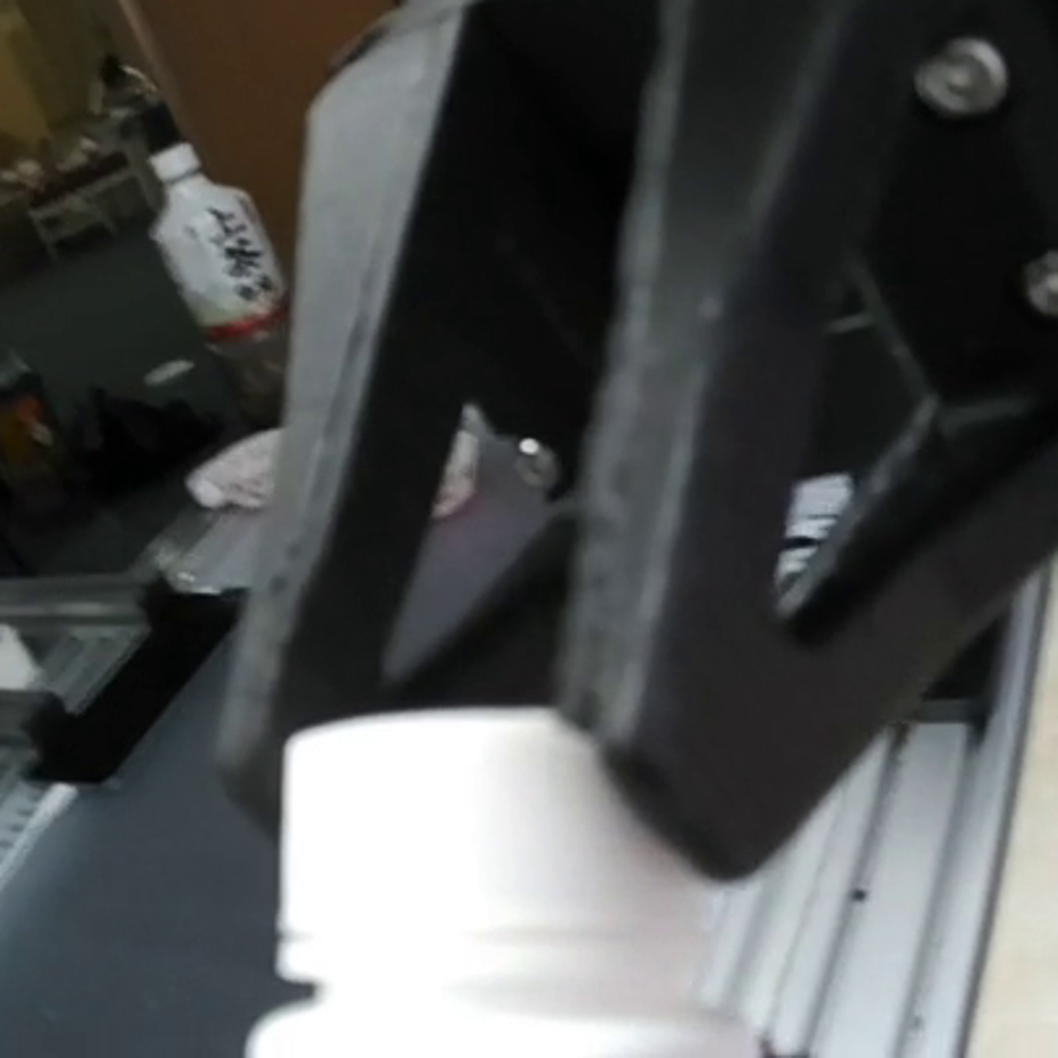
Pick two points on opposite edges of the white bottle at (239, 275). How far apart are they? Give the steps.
Physical span ≈ 7.0 cm
Opposite edges: (187, 300), (275, 260)
Apparent span = √((275 - 187)² + (300 - 260)²) = 97 px
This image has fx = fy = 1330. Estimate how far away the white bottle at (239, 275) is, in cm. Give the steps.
Distance = focal length × physical span / apparent span = 1330 × 7.0 / 97 = 96.0 cm
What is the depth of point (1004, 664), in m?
0.50
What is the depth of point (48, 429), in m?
3.41
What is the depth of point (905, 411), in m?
0.13
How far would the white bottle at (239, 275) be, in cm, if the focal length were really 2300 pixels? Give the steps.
Distance = focal length × physical span / apparent span = 2300 × 7.0 / 97 = 166.0 cm
